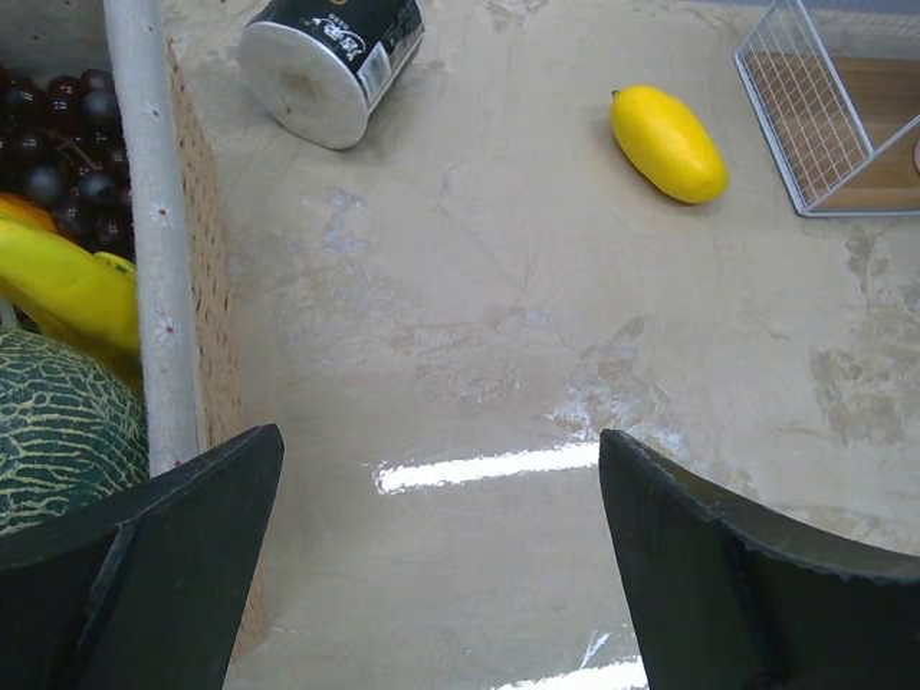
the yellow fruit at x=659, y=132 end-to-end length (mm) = 114
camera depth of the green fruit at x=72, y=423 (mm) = 169
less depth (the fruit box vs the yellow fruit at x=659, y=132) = fruit box
